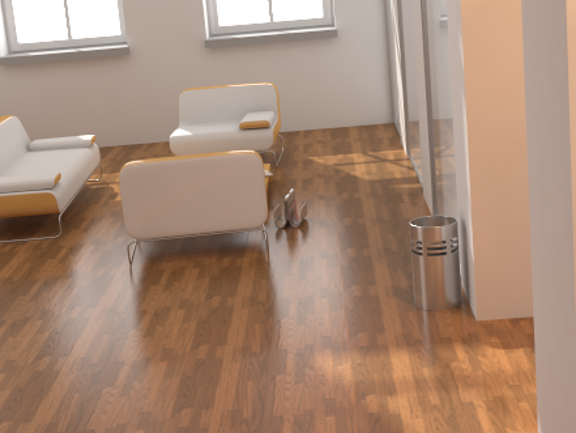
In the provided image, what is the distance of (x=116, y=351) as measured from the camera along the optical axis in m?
5.86

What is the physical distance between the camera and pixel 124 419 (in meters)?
5.00

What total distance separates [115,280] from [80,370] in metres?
1.52

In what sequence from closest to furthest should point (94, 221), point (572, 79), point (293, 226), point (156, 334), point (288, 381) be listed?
point (572, 79) → point (288, 381) → point (156, 334) → point (293, 226) → point (94, 221)

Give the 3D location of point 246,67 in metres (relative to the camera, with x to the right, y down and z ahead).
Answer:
(-0.42, -1.51, 11.74)

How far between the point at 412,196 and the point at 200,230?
1933mm

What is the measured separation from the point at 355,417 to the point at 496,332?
114 cm

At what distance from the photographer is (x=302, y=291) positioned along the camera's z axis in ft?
21.5

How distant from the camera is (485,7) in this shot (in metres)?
5.46

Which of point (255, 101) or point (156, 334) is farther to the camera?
point (255, 101)

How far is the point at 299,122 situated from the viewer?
1187cm

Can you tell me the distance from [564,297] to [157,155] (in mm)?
8058

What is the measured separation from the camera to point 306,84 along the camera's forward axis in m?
11.8

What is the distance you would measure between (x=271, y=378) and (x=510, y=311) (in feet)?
4.33

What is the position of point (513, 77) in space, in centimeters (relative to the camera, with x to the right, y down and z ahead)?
(108, -66, 554)

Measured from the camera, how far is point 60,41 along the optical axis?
1204 centimetres

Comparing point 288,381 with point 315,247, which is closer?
point 288,381

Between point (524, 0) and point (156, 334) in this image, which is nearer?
point (524, 0)

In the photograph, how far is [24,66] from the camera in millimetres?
11782

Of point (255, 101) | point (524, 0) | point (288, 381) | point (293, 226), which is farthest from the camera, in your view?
point (255, 101)

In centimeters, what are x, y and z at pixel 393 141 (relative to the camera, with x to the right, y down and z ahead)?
(99, -70, 1082)

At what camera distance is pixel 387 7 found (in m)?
11.5

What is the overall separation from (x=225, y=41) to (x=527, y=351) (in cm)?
689
